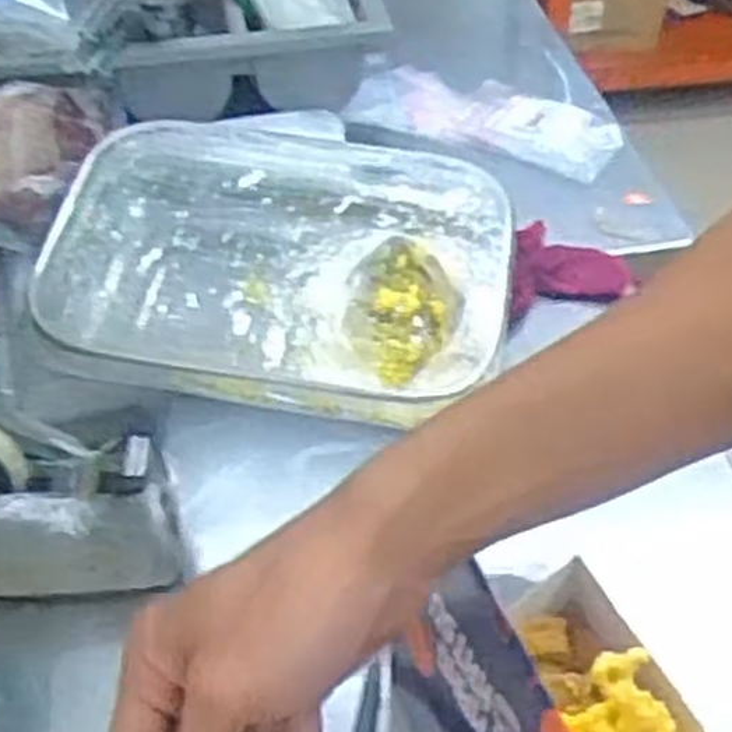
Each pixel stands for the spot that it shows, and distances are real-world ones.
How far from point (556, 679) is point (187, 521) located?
0.754 ft

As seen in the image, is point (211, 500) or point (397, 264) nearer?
point (211, 500)

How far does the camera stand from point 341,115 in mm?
1033

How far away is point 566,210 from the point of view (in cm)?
93.5

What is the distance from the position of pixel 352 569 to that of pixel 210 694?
60 mm

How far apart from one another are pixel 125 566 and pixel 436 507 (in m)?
0.317

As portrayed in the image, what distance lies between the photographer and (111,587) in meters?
0.635

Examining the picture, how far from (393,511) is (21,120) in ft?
2.121

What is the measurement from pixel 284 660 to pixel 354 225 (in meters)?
0.468

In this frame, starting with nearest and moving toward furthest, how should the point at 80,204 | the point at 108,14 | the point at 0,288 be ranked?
the point at 80,204 → the point at 0,288 → the point at 108,14

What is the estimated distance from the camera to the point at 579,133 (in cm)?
99.6

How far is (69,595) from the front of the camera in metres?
0.640

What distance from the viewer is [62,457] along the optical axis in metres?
0.641

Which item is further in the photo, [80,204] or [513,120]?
[513,120]

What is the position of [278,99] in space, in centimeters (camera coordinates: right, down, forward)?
(-7.9, -24.1, 101.9)

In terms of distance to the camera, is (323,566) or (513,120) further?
(513,120)

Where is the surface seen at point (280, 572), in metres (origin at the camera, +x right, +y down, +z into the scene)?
(-0.028, 0.066, 0.353)

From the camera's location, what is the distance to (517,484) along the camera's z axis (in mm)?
361

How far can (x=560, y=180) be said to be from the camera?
960 mm

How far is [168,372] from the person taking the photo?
674 millimetres

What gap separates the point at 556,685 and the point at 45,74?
0.679 meters

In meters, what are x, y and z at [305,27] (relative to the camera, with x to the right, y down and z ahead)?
(-0.053, -0.295, 0.984)

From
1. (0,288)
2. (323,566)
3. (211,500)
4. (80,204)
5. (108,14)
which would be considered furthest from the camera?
(108,14)
